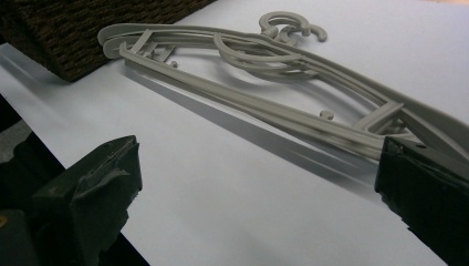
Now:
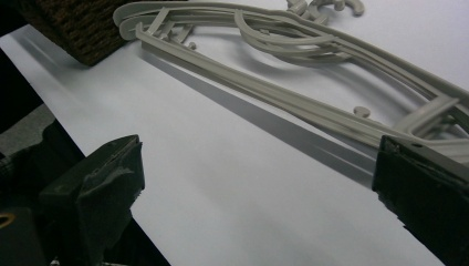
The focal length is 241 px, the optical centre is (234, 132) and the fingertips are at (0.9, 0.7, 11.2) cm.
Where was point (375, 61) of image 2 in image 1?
[337, 76]
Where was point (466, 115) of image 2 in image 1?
[410, 117]
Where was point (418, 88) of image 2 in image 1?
[371, 96]
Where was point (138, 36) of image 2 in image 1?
[122, 53]
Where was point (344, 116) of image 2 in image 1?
[313, 119]
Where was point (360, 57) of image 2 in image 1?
[324, 73]
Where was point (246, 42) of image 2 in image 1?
[224, 61]
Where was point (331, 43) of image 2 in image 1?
[299, 62]
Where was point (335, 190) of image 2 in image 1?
[308, 188]
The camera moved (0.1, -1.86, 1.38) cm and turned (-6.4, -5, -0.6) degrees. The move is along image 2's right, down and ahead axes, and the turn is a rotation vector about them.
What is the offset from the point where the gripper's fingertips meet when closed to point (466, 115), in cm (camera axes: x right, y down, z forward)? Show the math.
Match in image 1: (410, 117)
Lens distortion: small
Without the rotation = (410, 117) rotated by (6.4, 5, 0.6) degrees = (448, 90)
Disparity in y = 90 - 115 = -25 px
Pixels from centre = 90 - 132 = -42 px
Depth = (focal length * move down - pixels from centre * move ahead) / disparity = (241 * (-1.86) - (-42) * 1.38) / (-25) = (-448.26 - (-57.96)) / (-25) = -390.3 / (-25) = 15.6 cm
Right of the camera = (x - centre x) * depth / focal length = (466 - 234) * 15.6 / 241 = 15.0 cm
Down from the camera = (y - centre y) * depth / focal length = (115 - 132) * 15.6 / 241 = -1.1 cm
From the fingertips = (right, down, depth) - fingertips = (15.0, -1.1, 15.6) - (0.9, 0.7, 11.2) = (14.1, -1.8, 4.4) cm
Is that point where the fingertips would close? no
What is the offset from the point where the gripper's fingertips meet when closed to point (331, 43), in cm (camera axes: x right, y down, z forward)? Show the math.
Match in image 1: (299, 62)
Lens distortion: small
Without the rotation = (299, 62) rotated by (6.4, 5, 0.6) degrees = (326, 30)
Disparity in y = 30 - 43 = -13 px
Pixels from centre = 30 - 132 = -102 px
Depth = (focal length * move down - pixels from centre * move ahead) / disparity = (241 * (-1.86) - (-102) * 1.38) / (-13) = (-448.26 - (-140.76)) / (-13) = -307.5 / (-13) = 23.7 cm
Right of the camera = (x - centre x) * depth / focal length = (331 - 234) * 23.7 / 241 = 9.5 cm
Down from the camera = (y - centre y) * depth / focal length = (43 - 132) * 23.7 / 241 = -8.8 cm
From the fingertips = (right, down, depth) - fingertips = (9.5, -8.8, 23.7) - (0.9, 0.7, 11.2) = (8.6, -9.5, 12.5) cm
Is that point where the fingertips would close? no
